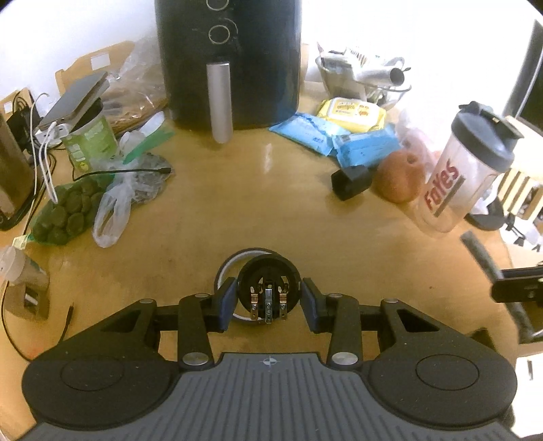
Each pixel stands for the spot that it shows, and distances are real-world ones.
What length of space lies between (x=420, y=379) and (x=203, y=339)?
0.062 metres

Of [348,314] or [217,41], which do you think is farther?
[217,41]

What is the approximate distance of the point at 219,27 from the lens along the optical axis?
0.875ft

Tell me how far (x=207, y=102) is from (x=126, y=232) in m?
0.245

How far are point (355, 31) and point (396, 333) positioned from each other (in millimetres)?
711

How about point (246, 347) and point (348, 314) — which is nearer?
point (348, 314)

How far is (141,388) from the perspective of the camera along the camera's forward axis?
0.043 meters

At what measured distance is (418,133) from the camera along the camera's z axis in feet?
1.192

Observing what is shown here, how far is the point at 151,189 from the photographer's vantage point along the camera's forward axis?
1.124 feet

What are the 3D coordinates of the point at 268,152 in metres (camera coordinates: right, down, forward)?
(-0.001, -0.124, 0.407)

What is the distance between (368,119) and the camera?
41.3 centimetres

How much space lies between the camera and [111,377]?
45mm

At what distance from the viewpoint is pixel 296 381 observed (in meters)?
0.050

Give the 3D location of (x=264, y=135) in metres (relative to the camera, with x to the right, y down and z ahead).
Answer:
(-0.008, -0.164, 0.435)

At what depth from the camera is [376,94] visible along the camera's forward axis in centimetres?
42.7

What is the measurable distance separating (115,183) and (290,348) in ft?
1.063

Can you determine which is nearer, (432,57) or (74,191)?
(74,191)

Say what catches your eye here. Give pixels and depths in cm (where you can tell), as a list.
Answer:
- big black fryer [231, 61]
- apple [400, 175]: 31.1 cm
